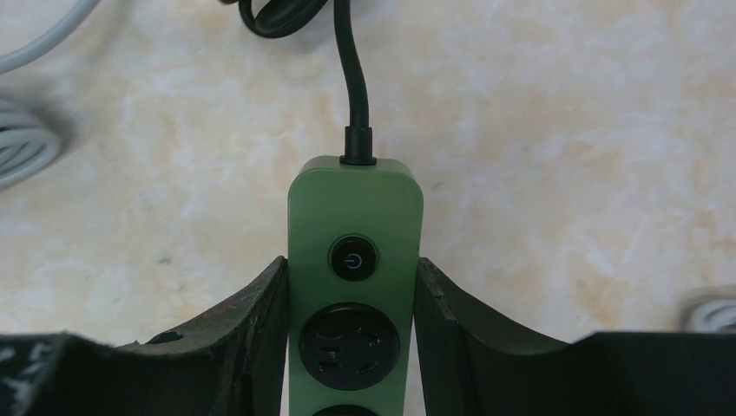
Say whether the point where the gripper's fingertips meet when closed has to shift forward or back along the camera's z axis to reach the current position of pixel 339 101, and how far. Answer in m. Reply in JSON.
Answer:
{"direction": "forward", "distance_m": 0.076}

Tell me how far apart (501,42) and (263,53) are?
14.3cm

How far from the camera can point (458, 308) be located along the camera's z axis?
0.293 ft

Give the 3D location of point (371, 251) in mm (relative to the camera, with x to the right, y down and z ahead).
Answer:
(1, 14, 126)

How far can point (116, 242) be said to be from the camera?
22.6 cm

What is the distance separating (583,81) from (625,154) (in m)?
0.056

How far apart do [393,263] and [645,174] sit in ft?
0.708

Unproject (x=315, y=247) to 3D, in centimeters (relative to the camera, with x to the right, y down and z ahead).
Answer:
(-1.8, 1.2, 12.6)

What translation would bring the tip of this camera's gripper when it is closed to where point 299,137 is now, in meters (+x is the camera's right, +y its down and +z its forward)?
(-0.037, -0.064, 0.077)

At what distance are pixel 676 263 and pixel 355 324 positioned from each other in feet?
0.831

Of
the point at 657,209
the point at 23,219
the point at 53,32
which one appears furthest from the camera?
the point at 657,209

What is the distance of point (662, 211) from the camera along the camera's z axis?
0.252m

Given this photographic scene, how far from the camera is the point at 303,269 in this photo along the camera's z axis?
0.128m

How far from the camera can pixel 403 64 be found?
0.225 metres

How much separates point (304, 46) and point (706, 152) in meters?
0.272

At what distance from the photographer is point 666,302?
0.859 ft

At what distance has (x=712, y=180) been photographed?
25.2 cm

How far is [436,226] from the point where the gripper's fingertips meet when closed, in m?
0.103

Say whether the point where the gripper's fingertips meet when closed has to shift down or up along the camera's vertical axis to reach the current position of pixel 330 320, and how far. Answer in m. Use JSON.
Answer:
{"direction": "down", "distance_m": 0.018}

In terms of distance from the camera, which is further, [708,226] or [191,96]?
[708,226]

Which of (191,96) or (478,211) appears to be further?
(478,211)

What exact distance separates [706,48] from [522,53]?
0.123 meters

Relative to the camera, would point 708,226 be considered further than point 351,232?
Yes

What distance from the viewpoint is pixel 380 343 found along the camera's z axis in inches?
5.28

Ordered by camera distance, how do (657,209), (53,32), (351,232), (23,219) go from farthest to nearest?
(657,209) → (23,219) → (53,32) → (351,232)

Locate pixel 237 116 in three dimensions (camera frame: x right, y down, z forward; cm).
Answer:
(-7.7, -5.6, 22.1)

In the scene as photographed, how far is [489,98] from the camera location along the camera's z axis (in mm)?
232
